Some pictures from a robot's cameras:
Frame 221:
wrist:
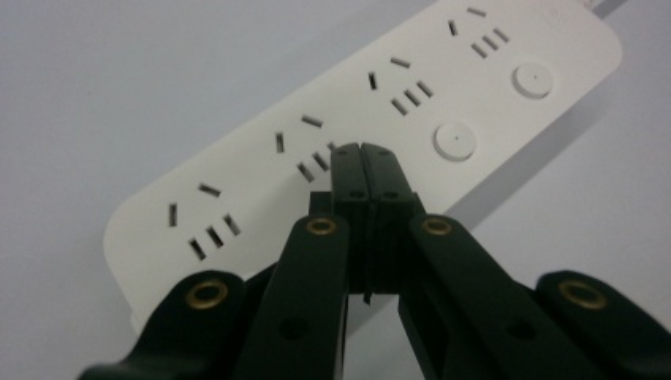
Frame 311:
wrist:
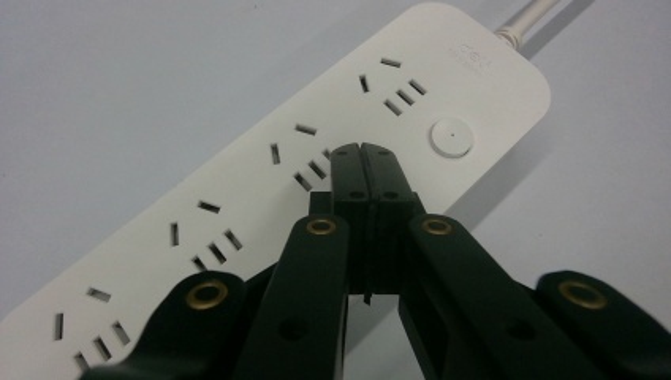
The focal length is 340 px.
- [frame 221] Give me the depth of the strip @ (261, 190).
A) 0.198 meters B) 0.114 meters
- B
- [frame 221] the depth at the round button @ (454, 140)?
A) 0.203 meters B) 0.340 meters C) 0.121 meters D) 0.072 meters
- C
